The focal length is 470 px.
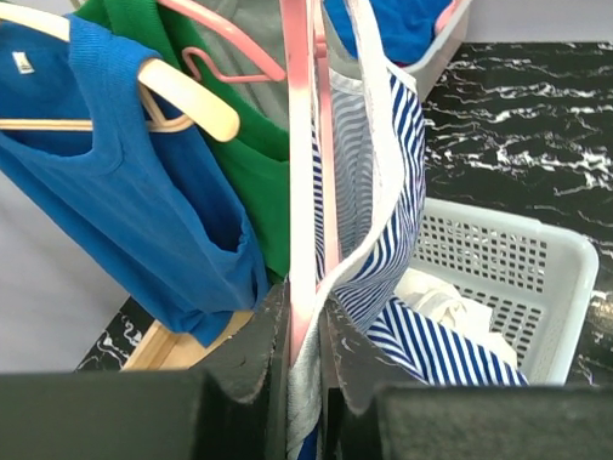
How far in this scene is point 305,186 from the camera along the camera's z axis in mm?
137

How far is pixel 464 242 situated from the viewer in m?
0.544

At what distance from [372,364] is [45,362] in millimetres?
784

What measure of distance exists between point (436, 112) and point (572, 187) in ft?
0.862

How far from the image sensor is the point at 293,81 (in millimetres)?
149

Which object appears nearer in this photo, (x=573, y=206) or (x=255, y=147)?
(x=255, y=147)

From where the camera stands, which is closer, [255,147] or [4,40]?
[4,40]

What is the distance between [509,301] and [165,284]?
16.77 inches

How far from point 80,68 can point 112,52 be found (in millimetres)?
25

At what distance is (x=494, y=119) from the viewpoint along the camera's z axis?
72.7cm

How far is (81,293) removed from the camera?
29.61 inches

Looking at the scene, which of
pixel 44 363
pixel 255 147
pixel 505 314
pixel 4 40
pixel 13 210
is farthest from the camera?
pixel 44 363

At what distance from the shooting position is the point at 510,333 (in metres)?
0.526

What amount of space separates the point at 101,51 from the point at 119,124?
0.052 meters

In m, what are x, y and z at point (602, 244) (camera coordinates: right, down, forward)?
(0.350, 0.017, 0.548)

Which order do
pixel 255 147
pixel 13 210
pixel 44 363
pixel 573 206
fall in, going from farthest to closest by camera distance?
pixel 44 363 > pixel 13 210 > pixel 573 206 > pixel 255 147

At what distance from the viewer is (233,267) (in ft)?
1.524

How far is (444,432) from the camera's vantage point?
37mm

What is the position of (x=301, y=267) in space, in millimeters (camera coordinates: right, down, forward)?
(-1, 10, 127)

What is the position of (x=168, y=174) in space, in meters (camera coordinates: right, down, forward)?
(-0.115, -0.046, 0.396)

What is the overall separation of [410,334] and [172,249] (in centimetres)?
25.3

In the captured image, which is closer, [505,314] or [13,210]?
[505,314]

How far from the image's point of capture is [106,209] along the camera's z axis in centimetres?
47.7
